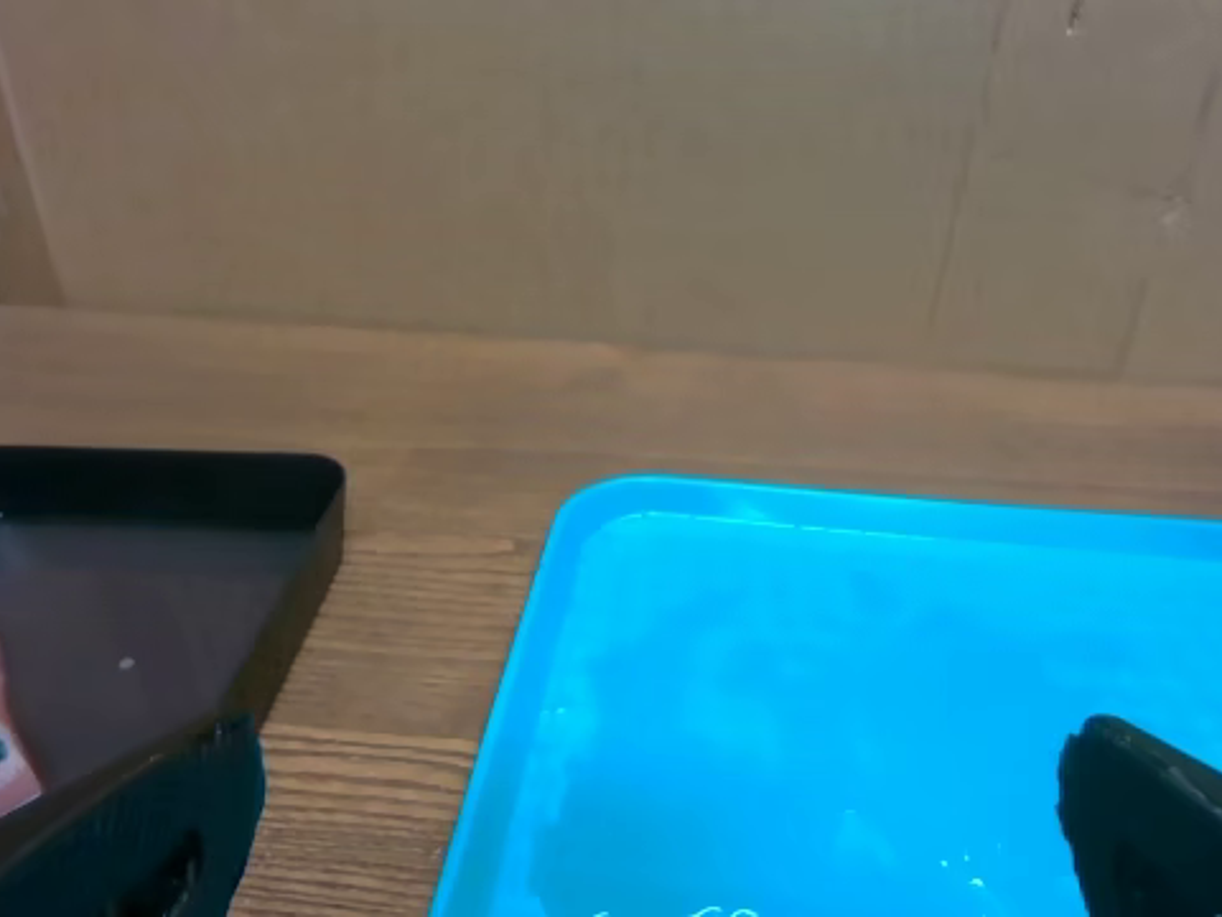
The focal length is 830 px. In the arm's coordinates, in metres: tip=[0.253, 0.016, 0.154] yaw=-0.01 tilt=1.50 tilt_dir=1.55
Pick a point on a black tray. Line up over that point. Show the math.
Black tray: at (138, 561)
Going straight down, the gripper lands: below the image
Offset right in the image ≈ -0.223 m
Offset up in the image ≈ 0.229 m
Image right, in the arm's axes = (cos(yaw), sin(yaw)) = (cos(-0.01), sin(-0.01)) = (1.000, -0.010)
Image up, in the arm's axes = (-sin(yaw), cos(yaw)) = (0.010, 1.000)
Move = offset right × image right + offset up × image up = -0.223 × (1.000, -0.010) + 0.229 × (0.010, 1.000) = (-0.221, 0.231) m
New position = tip + move = (0.253, 0.016) + (-0.221, 0.231) = (0.032, 0.247) m
Distance to move = √((-0.221)² + 0.231²) = 0.320 m
Lined up to begin with (within 0.02 m)? 0.320 ≥ 0.02, so no
